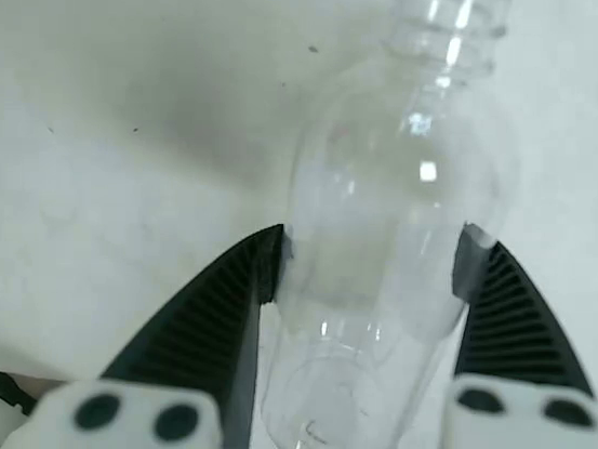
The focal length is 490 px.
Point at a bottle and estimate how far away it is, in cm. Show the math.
Pixel: (403, 168)
Edges: (290, 202), (497, 230)
Size in the image = √((497 - 290)² + (230 - 202)²) = 209 px
Real size ≈ 5.6 cm
Distance from the camera = focal length × real size / size in the image = 490 × 5.6 / 209 = 13.1 cm
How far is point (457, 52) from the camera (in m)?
0.11
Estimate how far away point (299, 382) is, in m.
0.15
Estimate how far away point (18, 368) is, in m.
0.20
